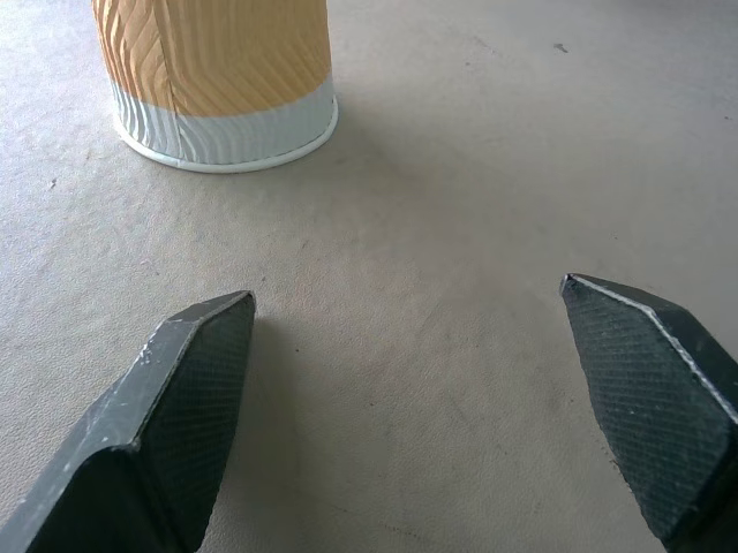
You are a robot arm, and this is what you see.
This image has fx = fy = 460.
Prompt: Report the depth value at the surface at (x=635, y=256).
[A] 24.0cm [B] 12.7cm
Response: B

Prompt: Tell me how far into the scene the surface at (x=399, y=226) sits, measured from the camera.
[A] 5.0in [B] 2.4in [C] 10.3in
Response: A

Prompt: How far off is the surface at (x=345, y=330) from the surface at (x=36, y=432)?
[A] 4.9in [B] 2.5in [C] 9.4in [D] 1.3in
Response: B

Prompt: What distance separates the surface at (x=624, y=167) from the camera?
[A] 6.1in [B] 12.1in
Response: A

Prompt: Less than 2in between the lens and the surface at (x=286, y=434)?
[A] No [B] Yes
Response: A

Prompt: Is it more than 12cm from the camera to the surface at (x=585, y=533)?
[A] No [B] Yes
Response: A

